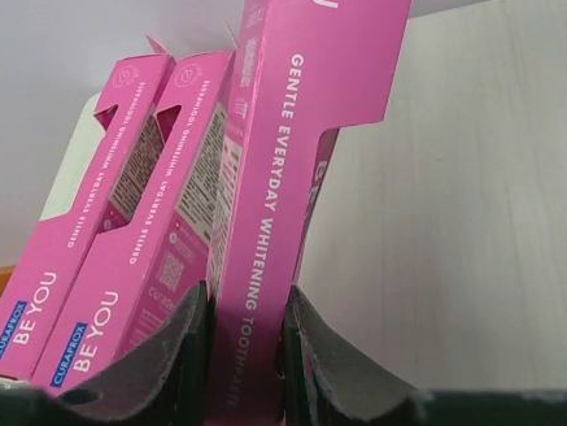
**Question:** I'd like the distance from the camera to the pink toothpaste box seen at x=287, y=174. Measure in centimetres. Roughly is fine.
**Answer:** approximately 12 cm

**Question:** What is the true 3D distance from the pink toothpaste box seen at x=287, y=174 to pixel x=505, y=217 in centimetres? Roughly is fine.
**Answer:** approximately 10 cm

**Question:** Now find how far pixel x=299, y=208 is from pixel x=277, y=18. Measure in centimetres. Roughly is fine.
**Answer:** approximately 4 cm

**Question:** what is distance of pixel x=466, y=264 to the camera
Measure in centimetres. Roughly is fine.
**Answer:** approximately 18 cm

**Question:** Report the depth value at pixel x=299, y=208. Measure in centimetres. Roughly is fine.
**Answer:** approximately 12 cm

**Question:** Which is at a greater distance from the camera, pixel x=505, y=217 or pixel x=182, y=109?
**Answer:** pixel x=182, y=109

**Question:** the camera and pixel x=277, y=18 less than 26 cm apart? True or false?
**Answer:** true

